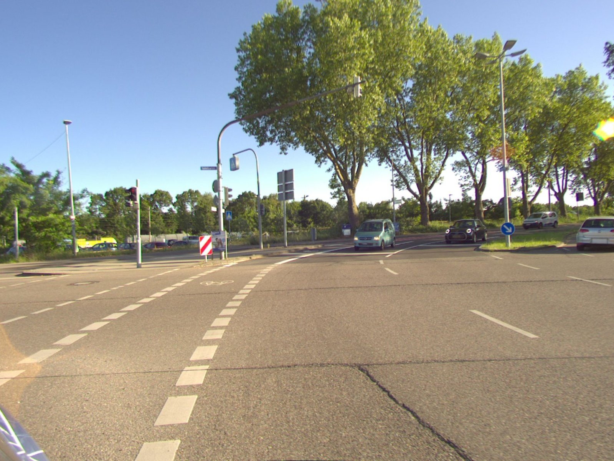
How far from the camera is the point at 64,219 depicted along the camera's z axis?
95.8ft

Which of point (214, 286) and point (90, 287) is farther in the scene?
point (90, 287)

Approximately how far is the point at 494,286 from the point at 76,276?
13.2 m

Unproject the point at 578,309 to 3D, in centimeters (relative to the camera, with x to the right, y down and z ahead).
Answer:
(431, 120, 606)

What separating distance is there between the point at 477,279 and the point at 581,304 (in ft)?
9.38

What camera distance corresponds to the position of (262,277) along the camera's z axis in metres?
10.9

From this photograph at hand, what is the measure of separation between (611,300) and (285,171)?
18.8 metres

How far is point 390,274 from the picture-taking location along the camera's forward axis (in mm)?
10831

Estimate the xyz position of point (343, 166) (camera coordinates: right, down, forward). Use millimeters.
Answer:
(3844, -6469, 40159)

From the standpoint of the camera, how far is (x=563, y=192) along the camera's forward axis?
58235mm

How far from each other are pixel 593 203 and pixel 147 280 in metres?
74.7

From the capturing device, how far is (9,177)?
24.9 meters

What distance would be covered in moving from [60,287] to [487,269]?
39.8ft

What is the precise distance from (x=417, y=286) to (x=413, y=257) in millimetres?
7750

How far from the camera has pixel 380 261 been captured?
14.7 m

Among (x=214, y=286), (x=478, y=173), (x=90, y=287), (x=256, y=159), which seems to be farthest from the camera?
(x=478, y=173)

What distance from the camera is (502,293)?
7529mm

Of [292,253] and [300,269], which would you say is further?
[292,253]

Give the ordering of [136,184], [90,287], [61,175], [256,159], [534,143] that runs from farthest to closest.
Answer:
1. [534,143]
2. [61,175]
3. [256,159]
4. [136,184]
5. [90,287]

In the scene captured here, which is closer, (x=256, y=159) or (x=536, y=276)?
(x=536, y=276)

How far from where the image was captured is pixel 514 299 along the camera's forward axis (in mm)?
6890

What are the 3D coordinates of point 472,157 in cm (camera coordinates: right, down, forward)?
(2001, -854, 4614)

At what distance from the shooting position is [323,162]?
4380 cm
